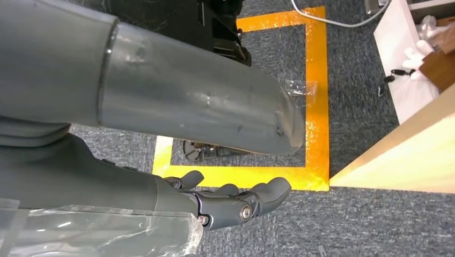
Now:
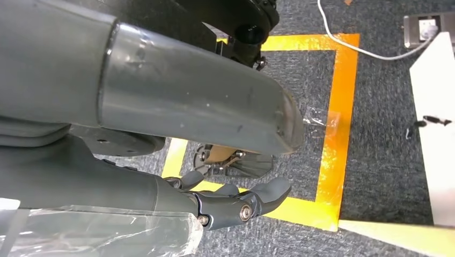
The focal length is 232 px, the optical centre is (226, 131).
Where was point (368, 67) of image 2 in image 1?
[337, 36]
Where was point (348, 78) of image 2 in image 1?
[320, 48]
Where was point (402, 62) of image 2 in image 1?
[366, 27]
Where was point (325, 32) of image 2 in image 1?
[293, 9]
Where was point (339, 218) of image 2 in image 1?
[329, 178]
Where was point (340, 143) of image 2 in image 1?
[321, 109]
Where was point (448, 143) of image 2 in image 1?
[415, 91]
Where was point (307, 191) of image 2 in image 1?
[297, 158]
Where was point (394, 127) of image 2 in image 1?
[367, 87]
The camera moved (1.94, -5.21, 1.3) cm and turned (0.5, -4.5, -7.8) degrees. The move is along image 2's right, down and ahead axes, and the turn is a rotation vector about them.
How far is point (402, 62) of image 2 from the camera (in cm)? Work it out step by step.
Same point in image 1: (366, 27)
Lens distortion: small
Without the rotation = (366, 27) rotated by (-0.5, 4.5, 7.8) degrees = (405, 46)
Parallax in y = 46 - 62 = -16 px
Pixels from centre = 46 - 131 = -85 px
Depth = (focal length * move down - pixels from centre * move ahead) / parallax = (232 * (-5.21) - (-85) * 1.3) / (-16) = (-1208.72 - (-110.5)) / (-16) = -1098.22 / (-16) = 68.6 cm
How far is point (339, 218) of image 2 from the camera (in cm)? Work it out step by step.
Same point in image 1: (329, 178)
Lens distortion: small
Without the rotation = (329, 178) rotated by (-0.5, 4.5, 7.8) degrees = (344, 197)
Parallax in y = 197 - 218 = -21 px
Pixels from centre = 197 - 131 = 66 px
Depth = (focal length * move down - pixels from centre * move ahead) / parallax = (232 * (-5.21) - 66 * 1.3) / (-21) = (-1208.72 - 85.8) / (-21) = -1294.52 / (-21) = 61.6 cm
